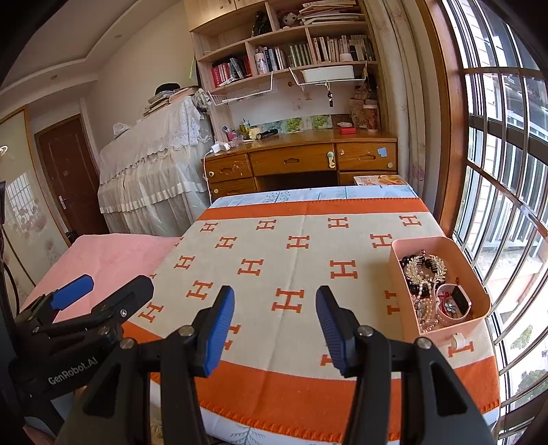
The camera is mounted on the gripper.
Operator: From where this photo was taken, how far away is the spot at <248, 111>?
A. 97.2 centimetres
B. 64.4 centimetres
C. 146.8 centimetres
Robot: C.
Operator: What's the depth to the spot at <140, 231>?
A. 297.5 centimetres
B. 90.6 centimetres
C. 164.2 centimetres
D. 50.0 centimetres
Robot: C.
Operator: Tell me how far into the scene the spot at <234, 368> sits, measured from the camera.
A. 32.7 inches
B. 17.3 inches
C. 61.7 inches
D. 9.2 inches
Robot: D.
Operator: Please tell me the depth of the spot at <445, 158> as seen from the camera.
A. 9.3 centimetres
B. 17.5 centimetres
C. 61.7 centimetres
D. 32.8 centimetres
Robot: C.
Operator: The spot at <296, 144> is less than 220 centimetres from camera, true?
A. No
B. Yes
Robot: B.
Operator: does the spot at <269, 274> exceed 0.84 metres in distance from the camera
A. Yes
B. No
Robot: B.
